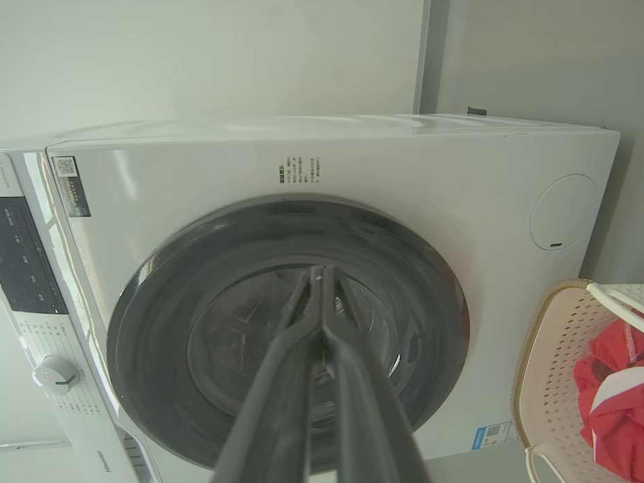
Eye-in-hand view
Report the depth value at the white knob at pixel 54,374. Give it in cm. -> 48.4 centimeters.
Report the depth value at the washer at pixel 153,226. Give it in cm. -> 40.5 centimeters.
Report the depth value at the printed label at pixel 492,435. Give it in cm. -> 66.9 centimeters.
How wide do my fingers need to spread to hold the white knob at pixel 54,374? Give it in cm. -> 5.9 centimeters.
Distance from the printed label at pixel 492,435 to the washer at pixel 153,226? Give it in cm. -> 70.8 centimeters.
